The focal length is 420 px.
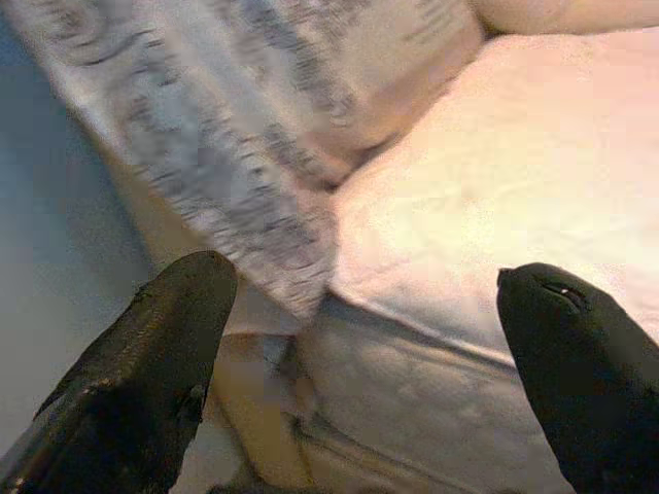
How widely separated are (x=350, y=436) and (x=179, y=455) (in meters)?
0.540

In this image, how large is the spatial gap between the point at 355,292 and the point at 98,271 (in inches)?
11.71

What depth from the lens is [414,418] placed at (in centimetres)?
46.5

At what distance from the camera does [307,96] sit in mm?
483

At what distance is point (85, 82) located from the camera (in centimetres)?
30.9

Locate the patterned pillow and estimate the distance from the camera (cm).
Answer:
[258, 124], 41.2 cm

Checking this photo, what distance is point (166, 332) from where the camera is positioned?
0.068m

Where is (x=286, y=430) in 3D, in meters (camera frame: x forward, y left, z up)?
(0.615, 0.067, -0.271)

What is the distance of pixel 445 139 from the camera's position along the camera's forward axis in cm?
63.7

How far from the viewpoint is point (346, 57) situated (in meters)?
0.554

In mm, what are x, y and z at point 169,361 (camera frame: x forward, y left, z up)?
(68, 26, -19)

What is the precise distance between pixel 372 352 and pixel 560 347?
37.4cm

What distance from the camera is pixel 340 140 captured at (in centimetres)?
55.2

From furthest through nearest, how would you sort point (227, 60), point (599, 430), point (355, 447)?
point (355, 447) > point (227, 60) > point (599, 430)

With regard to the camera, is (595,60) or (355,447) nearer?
(355,447)

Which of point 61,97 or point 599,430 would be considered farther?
point 61,97

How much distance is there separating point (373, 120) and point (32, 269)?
46.0 centimetres

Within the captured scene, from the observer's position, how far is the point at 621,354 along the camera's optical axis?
0.064 m
